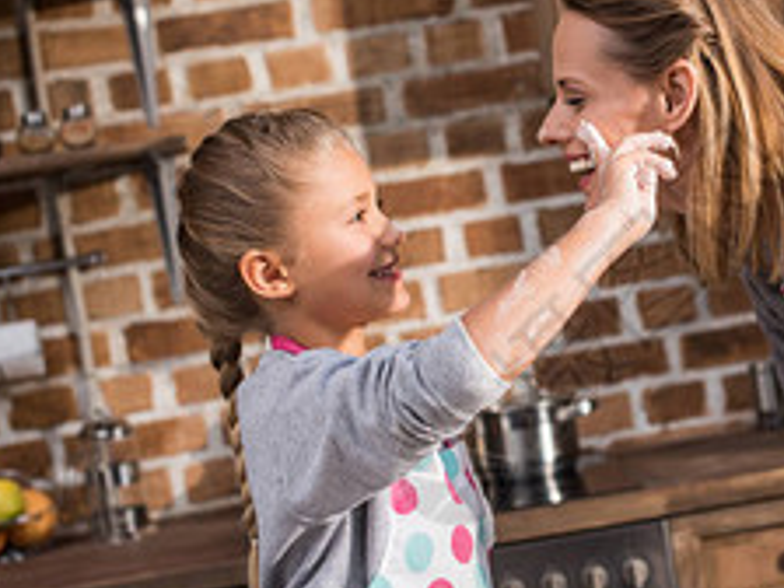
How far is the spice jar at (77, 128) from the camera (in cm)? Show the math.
Edge pixels: (77, 100), (77, 149)
Real size ~ 8.3 cm
Apparent size = 149 - 100 = 49 px
Focal length ~ 1880 px
Depth = focal length * real size / apparent size = 1880 * 8.3 / 49 = 318.4 cm
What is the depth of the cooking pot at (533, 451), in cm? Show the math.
Edge pixels: (473, 451), (580, 451)
Real size ~ 17.7 cm
Apparent size = 580 - 473 = 107 px
Depth = focal length * real size / apparent size = 1880 * 17.7 / 107 = 311.0 cm
